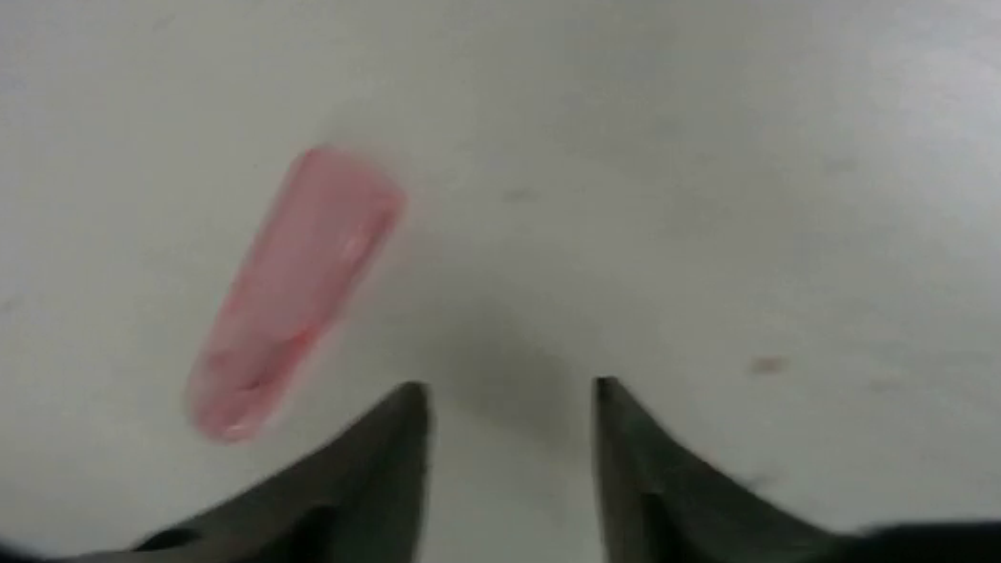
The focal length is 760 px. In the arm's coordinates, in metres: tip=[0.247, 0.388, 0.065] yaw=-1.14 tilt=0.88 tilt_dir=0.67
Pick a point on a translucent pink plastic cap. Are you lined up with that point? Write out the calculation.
Translucent pink plastic cap: at (336, 208)
Going straight down, the gripper lands at: (558, 374)
Gap right in the image ≈ -0.057 m
Gap up in the image ≈ 0.041 m
Image right, in the arm's axes = (cos(yaw), sin(yaw)) = (cos(-1.14), sin(-1.14)) = (0.418, -0.909)
Image up, in the arm's axes = (-sin(yaw), cos(yaw)) = (0.909, 0.418)
Move = gap right · image right + gap up · image up = -0.057 · (0.418, -0.909) + 0.041 · (0.909, 0.418) = (0.013, 0.069) m
Goal = tip + move = (0.247, 0.388) + (0.013, 0.069) = (0.260, 0.457) m
Length of the move = √(0.013² + 0.069²) = 0.070 m
Lined up (within 0.02 m)? 0.070 ≥ 0.02, so no
